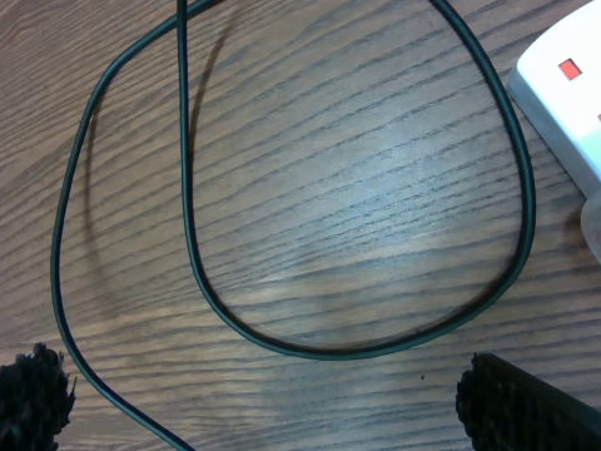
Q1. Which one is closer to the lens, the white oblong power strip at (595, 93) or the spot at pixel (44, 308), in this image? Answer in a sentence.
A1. Of the white oblong power strip at (595, 93) and the spot at pixel (44, 308), the one in front from the camera's view is the white oblong power strip at (595, 93).

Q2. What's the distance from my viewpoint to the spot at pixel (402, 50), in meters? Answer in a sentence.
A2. The spot at pixel (402, 50) is at a depth of 0.187 meters.

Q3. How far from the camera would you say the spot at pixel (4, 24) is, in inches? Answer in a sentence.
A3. The depth of the spot at pixel (4, 24) is 10.4 inches.

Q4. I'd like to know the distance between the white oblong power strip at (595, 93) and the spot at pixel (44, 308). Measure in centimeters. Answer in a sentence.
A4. The vector from the white oblong power strip at (595, 93) to the spot at pixel (44, 308) has a length of 30.4 centimeters.

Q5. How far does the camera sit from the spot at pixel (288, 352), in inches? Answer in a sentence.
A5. Seen from the camera, the spot at pixel (288, 352) lies at a depth of 7.8 inches.

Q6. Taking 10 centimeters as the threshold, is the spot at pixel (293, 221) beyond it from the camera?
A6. yes

